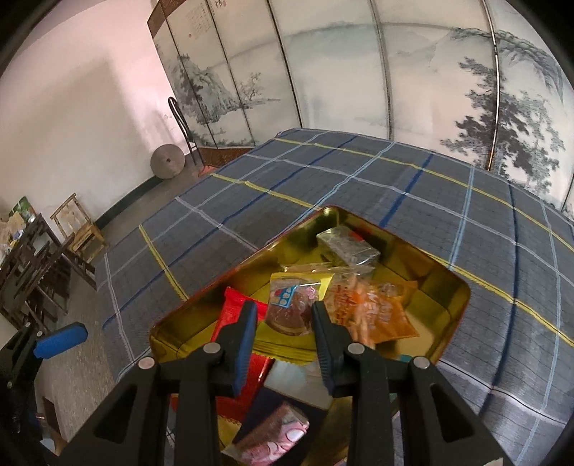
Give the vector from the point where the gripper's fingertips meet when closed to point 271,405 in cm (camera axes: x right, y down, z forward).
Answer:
(-0.9, 8.2, 0.6)

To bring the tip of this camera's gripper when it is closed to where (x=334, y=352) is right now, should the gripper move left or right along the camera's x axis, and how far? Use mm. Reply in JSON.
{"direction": "right", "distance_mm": 19}

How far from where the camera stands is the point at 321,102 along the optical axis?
3.084 ft

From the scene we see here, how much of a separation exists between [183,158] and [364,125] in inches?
96.04

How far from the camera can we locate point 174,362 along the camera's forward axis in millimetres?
73

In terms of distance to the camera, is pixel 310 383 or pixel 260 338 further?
pixel 310 383

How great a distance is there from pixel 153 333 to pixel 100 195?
3018mm

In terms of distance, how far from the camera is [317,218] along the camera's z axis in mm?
235

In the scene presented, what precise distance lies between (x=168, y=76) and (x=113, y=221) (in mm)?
1898

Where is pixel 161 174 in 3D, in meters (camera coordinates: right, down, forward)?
(-1.579, -0.966, 2.456)

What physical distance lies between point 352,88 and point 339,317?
1057 mm

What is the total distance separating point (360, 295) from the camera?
15.5cm

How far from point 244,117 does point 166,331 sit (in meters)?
1.544

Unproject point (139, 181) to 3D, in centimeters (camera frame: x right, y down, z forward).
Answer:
(-191.5, -88.2, 239.8)

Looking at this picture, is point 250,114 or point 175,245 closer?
point 175,245

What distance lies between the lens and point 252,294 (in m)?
0.235

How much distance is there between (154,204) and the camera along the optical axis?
2139mm

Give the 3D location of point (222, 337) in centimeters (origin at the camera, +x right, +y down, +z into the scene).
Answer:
(-2.6, 3.9, 8.8)

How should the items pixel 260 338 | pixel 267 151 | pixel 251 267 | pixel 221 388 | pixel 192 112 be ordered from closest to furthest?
pixel 221 388 → pixel 260 338 → pixel 251 267 → pixel 267 151 → pixel 192 112

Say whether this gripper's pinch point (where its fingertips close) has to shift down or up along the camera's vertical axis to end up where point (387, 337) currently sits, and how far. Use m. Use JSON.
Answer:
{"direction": "down", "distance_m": 0.032}

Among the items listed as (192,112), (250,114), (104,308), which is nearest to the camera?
(104,308)

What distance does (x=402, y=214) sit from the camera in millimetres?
274

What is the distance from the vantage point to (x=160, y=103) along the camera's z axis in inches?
81.55

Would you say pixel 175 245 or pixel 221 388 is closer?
pixel 221 388

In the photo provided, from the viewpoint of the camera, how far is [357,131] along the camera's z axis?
3.107ft

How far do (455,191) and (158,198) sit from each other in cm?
264.4

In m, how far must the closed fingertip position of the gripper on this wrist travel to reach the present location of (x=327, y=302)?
0.048
